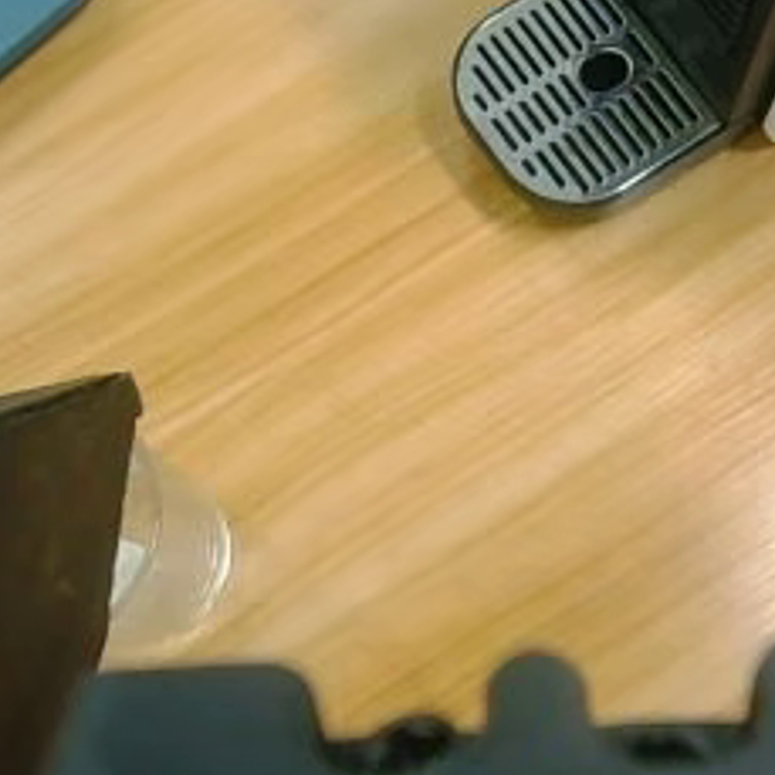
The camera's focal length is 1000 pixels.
Question: Any idea how wide the drip tray seen at (573, 96) is?
A) 0.7 in B) 1.4 in C) 2.8 in D) 5.6 in
Answer: C)

Question: depth from camera for the drip tray seen at (573, 96)
A) 14.1 in B) 26.4 in
Answer: A)

